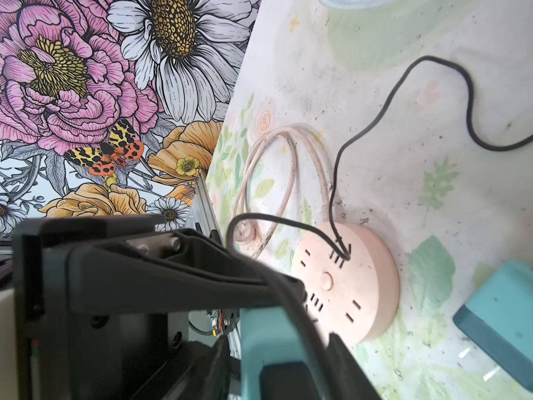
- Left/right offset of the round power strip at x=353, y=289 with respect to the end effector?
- right: 5.9 centimeters
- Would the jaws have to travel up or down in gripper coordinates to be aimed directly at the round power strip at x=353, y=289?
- down
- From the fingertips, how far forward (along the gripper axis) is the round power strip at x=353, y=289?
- 7.5 centimeters
